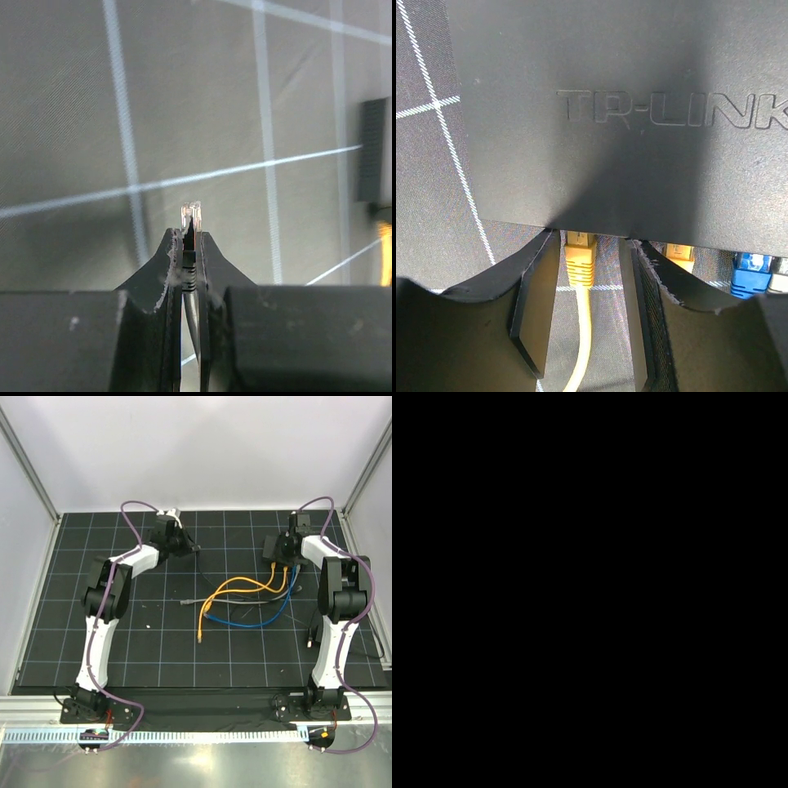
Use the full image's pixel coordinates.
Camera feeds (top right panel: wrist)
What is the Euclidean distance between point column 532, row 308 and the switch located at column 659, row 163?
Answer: 0.061 metres
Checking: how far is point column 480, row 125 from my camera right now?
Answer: 0.121 metres
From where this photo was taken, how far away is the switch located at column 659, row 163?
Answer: 0.110 metres
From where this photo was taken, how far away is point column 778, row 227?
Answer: 0.107 metres
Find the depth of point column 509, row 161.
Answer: 0.124 metres
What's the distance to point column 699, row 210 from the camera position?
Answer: 0.112 metres
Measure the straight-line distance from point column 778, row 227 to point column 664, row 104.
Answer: 0.056 metres
